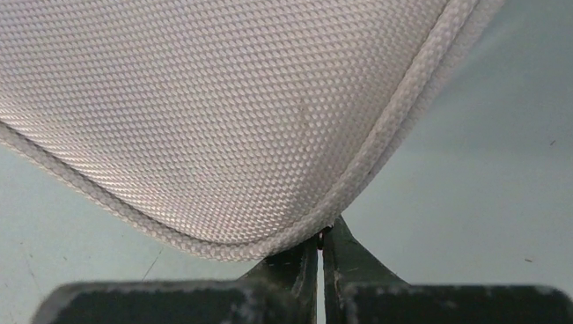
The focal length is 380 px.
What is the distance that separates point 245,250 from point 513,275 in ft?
0.449

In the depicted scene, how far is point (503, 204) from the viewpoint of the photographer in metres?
0.158

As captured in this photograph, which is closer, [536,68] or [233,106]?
[233,106]

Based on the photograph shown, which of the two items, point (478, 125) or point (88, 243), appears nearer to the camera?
point (478, 125)

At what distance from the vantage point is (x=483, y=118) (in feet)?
0.496

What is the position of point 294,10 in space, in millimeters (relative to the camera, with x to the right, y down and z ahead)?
(2, -34, 84)

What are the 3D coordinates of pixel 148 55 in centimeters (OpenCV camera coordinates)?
(-3.1, -2.5, 9.1)

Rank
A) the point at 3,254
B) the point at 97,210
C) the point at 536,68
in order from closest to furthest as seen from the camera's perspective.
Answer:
the point at 536,68
the point at 97,210
the point at 3,254

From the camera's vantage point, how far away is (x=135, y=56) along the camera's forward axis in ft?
0.299

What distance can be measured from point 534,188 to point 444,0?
11.0 centimetres

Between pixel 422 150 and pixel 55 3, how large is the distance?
137 mm

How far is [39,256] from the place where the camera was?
0.833 feet

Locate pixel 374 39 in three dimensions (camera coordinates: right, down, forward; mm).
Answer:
(20, -27, 83)

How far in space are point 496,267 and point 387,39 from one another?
13.5 cm

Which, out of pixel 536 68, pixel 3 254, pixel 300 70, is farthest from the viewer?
pixel 3 254

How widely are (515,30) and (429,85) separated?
0.276 feet

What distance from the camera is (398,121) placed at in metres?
0.086

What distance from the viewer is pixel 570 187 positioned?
147 mm

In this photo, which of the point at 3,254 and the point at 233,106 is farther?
the point at 3,254

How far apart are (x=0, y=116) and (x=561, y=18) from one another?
0.602 ft

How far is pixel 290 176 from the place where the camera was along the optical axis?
0.294 feet

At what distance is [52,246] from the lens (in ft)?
0.813

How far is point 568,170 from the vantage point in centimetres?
14.6
